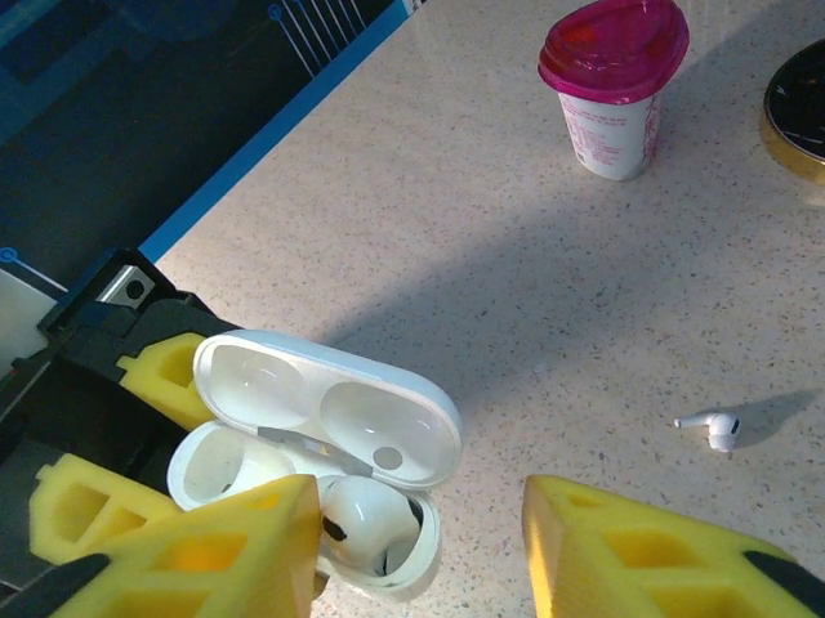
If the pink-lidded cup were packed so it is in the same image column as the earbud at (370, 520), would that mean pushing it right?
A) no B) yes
A)
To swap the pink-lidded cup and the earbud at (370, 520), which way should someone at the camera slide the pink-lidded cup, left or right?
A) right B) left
B)
